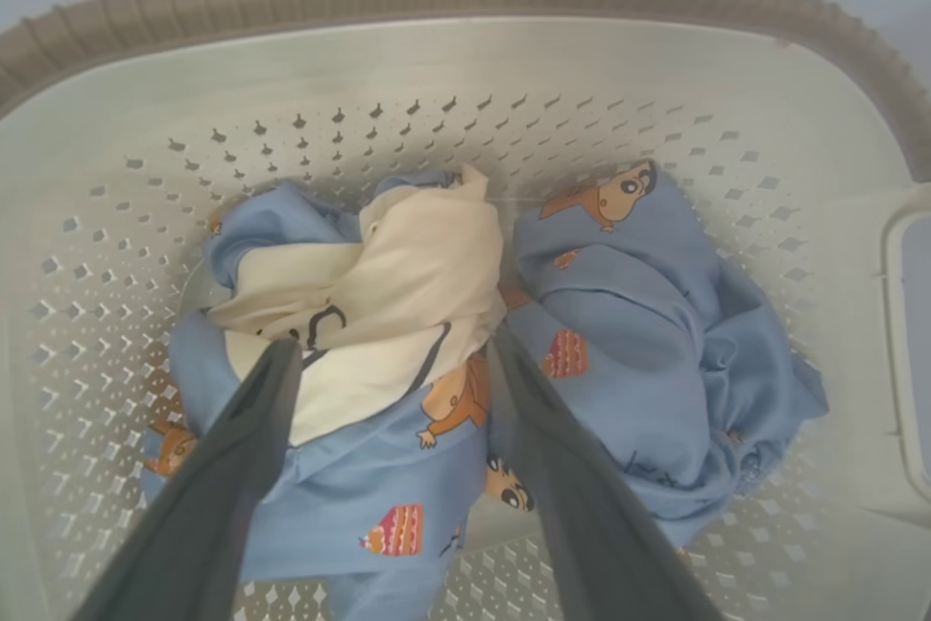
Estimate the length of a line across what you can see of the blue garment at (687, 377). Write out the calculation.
Actual size ≈ 12.5 cm
Edges: (553, 201), (762, 476)
Size in the image = sqrt((762 - 553)^2 + (476 - 201)^2) = 345 px
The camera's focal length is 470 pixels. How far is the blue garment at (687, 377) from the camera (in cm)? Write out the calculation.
Distance = focal length * actual size / size in the image = 470 * 12.5 / 345 = 17.0 cm
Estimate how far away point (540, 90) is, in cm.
13.2
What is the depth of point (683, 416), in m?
0.146
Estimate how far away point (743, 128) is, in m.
0.146
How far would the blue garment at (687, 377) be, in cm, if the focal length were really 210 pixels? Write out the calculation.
Distance = focal length * actual size / size in the image = 210 * 12.5 / 345 = 7.6 cm
